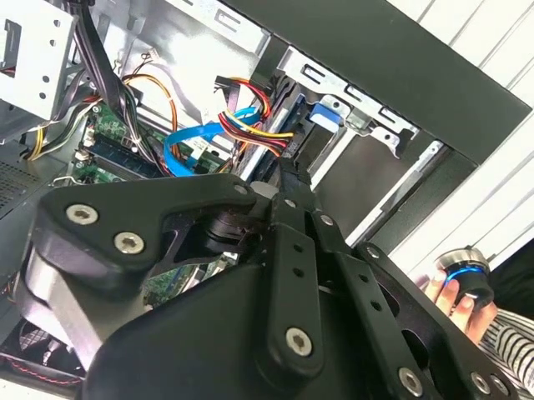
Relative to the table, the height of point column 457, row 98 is 18 centimetres.
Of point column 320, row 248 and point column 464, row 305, point column 464, row 305 is lower.
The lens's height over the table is 34 centimetres.
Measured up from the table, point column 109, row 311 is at 30 centimetres.
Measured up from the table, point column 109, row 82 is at 12 centimetres.
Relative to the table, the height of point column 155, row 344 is 31 centimetres.
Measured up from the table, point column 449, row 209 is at 0 centimetres.
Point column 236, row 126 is 15 centimetres above the table.
